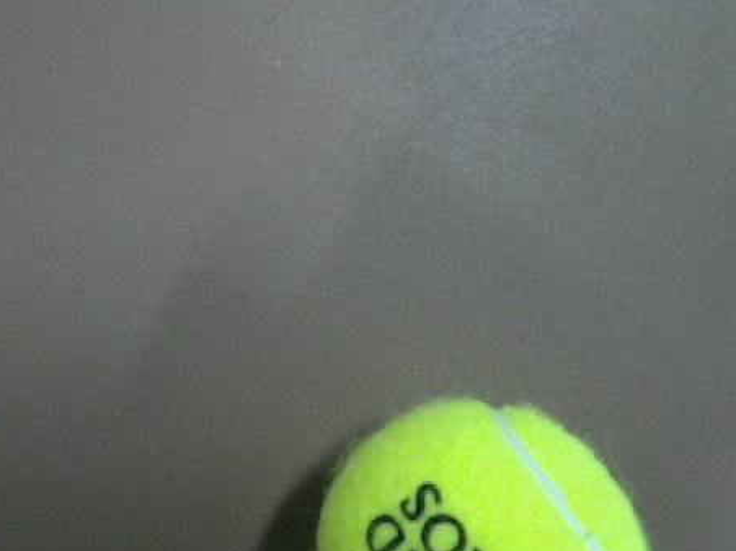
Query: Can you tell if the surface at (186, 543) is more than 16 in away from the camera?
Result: no
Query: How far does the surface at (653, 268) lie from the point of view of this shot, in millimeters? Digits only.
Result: 203
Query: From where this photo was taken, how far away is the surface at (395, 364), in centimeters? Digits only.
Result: 19.5
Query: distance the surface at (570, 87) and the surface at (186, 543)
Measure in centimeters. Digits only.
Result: 15.4
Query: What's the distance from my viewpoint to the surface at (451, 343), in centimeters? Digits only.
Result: 19.7
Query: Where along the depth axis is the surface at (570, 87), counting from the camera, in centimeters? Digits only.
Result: 20.0
